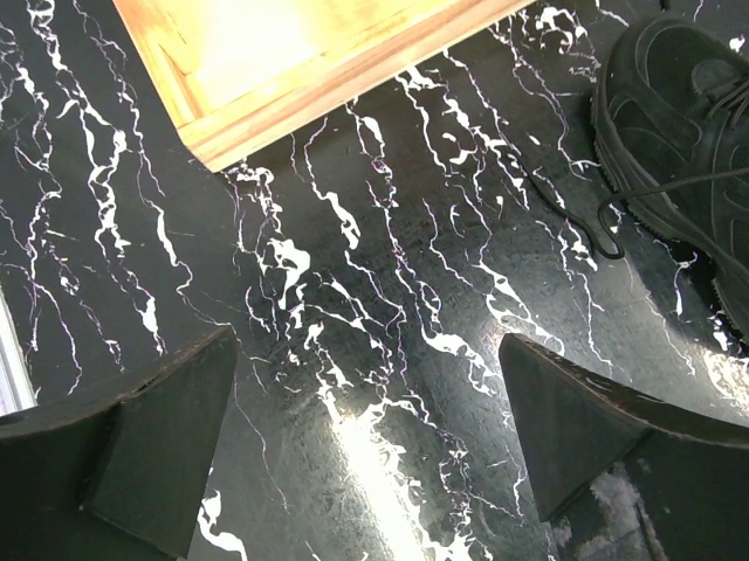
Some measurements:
how much distance between gripper fingers and the shoe
Options: 0.733 metres | 0.465 metres | 0.295 metres
-> 0.295 metres
